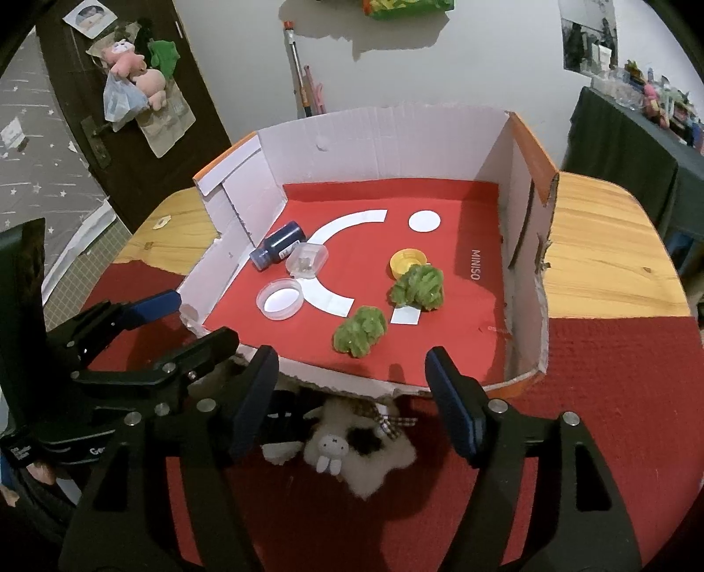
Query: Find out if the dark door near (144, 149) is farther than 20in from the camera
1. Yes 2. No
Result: 1. Yes
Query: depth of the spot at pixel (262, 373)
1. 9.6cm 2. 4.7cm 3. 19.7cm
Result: 1. 9.6cm
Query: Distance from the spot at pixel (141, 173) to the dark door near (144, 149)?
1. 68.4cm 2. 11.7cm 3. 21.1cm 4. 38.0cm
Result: 2. 11.7cm
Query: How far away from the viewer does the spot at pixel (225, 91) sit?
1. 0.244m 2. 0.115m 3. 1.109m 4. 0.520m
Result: 3. 1.109m
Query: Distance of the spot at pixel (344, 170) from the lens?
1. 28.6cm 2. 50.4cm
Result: 1. 28.6cm
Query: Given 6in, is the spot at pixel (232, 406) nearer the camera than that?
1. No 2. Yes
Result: 2. Yes
